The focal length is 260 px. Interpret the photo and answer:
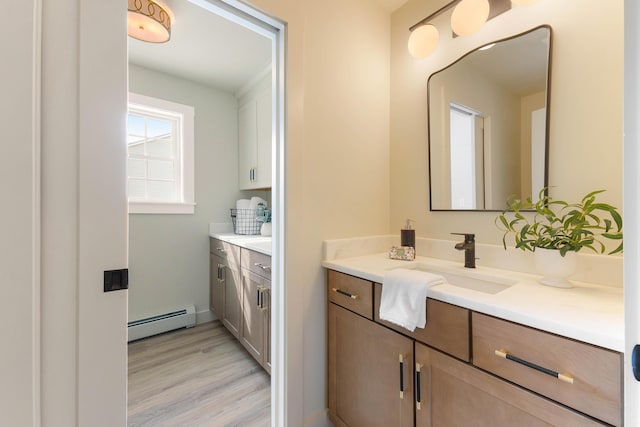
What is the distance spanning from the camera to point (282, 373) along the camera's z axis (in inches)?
49.2

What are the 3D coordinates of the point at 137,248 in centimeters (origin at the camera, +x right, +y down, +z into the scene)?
(-168, 32, 239)

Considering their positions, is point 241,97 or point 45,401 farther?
point 241,97

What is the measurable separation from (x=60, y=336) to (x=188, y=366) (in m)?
1.42

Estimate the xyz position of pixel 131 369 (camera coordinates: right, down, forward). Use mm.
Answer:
(-1371, 1134, 1890)

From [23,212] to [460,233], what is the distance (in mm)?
1649

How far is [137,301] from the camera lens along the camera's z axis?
2.36 m

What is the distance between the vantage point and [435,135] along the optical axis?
147 cm

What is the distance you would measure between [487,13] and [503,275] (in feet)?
3.93

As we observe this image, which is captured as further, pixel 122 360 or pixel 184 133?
pixel 184 133

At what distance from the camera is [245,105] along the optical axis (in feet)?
9.18

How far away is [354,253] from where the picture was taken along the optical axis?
1.51 metres

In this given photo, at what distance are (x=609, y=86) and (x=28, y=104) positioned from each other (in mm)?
1857

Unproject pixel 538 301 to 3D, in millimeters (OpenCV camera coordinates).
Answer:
(661, 266, 786)

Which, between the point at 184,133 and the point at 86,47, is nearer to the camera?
the point at 86,47

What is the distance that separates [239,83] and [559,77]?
2547 millimetres

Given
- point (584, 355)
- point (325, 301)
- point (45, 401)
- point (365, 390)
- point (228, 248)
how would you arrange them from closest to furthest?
point (584, 355) → point (45, 401) → point (365, 390) → point (325, 301) → point (228, 248)

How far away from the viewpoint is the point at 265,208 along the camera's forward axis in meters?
2.69

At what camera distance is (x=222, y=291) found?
8.07ft

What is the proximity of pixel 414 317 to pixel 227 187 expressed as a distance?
2501 mm

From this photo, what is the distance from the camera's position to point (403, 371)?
1003 millimetres

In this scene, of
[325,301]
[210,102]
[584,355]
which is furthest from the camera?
[210,102]

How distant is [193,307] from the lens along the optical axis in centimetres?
264
